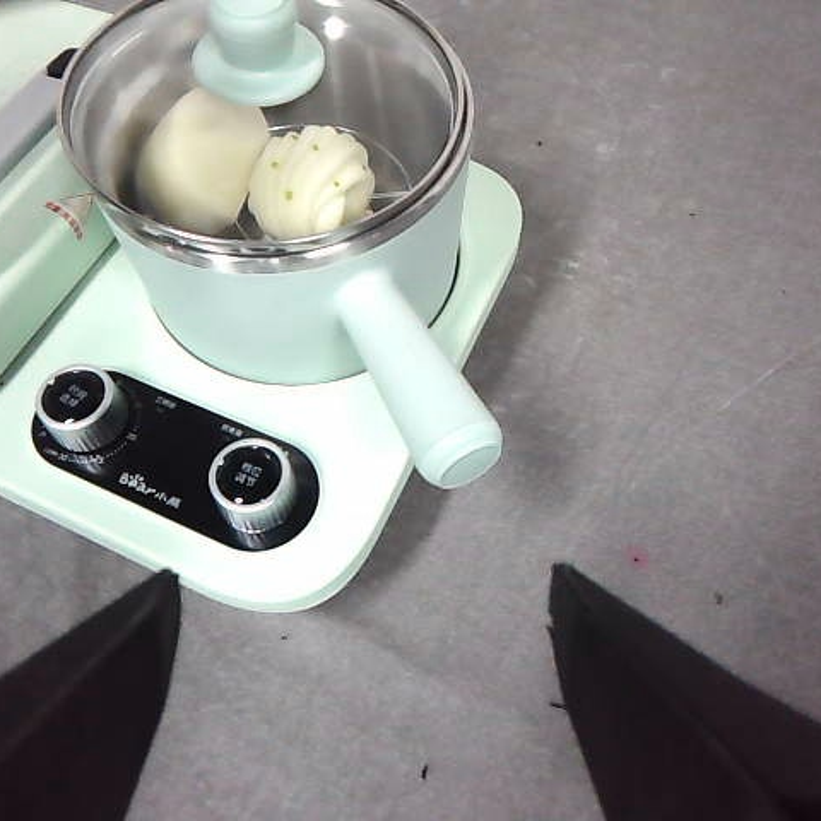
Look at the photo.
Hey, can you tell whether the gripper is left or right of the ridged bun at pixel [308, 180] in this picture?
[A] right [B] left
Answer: [A] right
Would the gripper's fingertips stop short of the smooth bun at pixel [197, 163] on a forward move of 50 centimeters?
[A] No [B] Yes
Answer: [A] No
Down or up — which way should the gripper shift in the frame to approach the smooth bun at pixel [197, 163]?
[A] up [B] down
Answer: [A] up
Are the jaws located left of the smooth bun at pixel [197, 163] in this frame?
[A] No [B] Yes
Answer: [A] No
